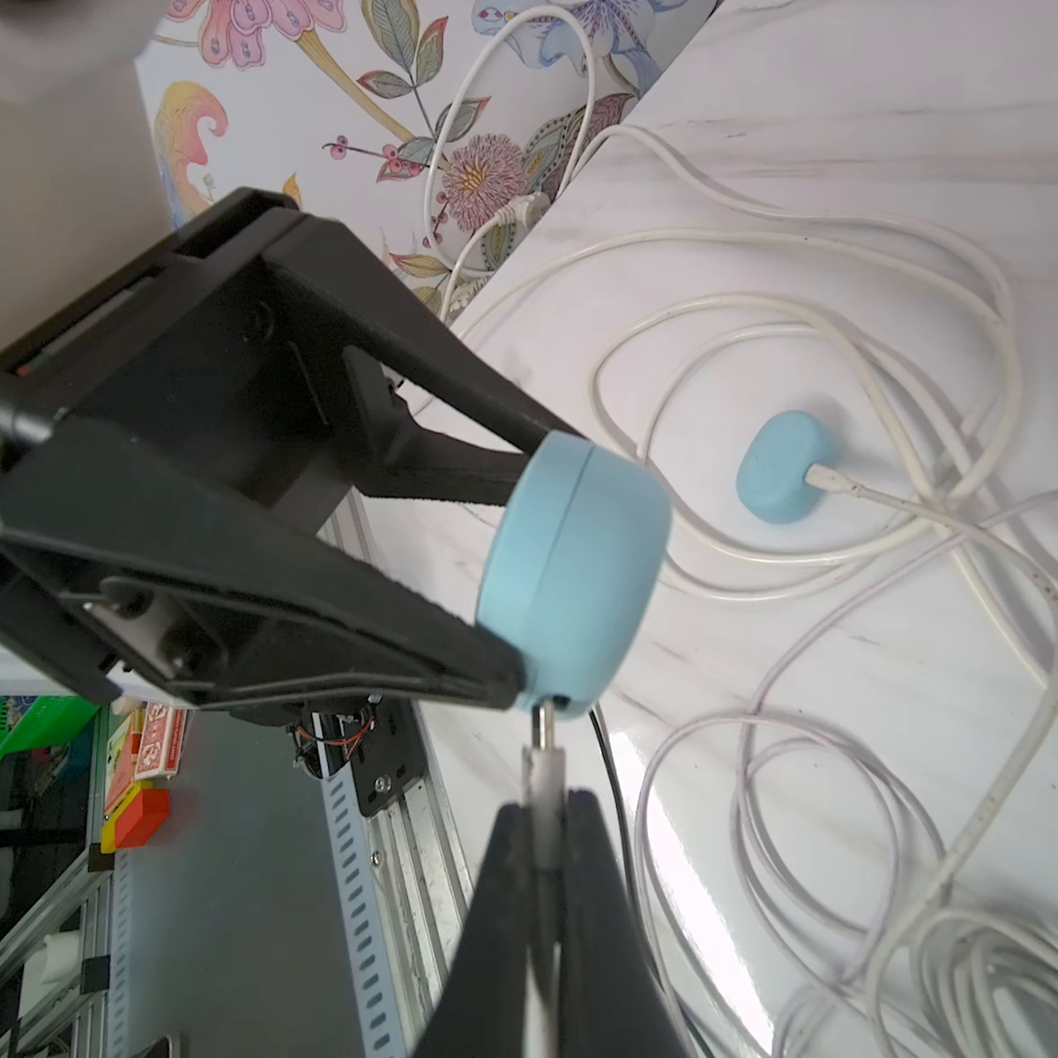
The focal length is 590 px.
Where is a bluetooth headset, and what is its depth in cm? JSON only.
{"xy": [574, 569], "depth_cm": 9.0}
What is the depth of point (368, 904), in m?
0.440
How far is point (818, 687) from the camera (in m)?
0.300
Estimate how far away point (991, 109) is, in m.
0.337
